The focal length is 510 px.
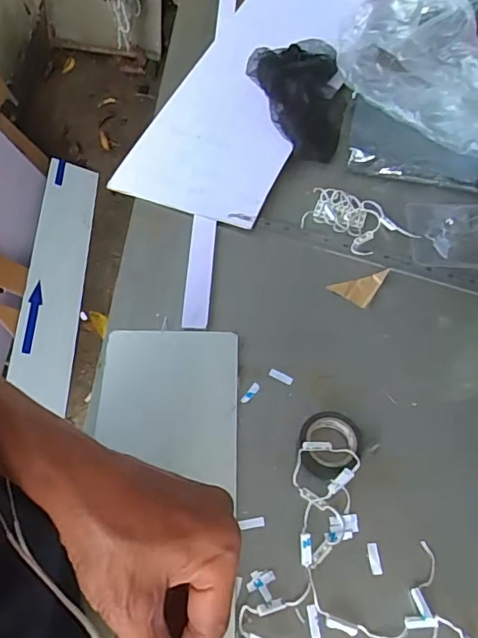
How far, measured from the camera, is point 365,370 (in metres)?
0.539

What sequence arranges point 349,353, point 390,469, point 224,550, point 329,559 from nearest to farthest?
1. point 224,550
2. point 329,559
3. point 390,469
4. point 349,353

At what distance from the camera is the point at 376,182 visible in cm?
68.0

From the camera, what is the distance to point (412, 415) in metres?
0.516

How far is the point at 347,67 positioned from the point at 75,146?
1.299m

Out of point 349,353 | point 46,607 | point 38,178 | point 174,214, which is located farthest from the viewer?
point 38,178

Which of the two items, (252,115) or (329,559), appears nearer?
(329,559)

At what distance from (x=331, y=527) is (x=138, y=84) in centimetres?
190.4

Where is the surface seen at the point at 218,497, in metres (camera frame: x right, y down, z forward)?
(-0.011, 0.097, 0.275)

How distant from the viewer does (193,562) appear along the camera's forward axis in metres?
0.240

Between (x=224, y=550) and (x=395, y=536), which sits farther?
(x=395, y=536)

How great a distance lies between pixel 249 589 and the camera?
43.3 centimetres

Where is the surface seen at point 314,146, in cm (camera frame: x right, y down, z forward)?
(10.4, -23.8, 70.1)

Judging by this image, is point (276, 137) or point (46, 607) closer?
point (46, 607)

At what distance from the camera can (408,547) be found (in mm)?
453

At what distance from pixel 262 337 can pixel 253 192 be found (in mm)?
197

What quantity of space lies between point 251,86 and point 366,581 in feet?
2.111

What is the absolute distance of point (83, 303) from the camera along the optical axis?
1429 millimetres

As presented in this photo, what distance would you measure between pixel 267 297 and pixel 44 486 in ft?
1.247

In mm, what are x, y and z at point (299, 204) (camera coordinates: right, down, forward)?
(77, -146, 647)

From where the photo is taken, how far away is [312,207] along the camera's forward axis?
2.119 ft

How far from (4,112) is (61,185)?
28.3 cm

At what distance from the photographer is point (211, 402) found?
1.694 ft
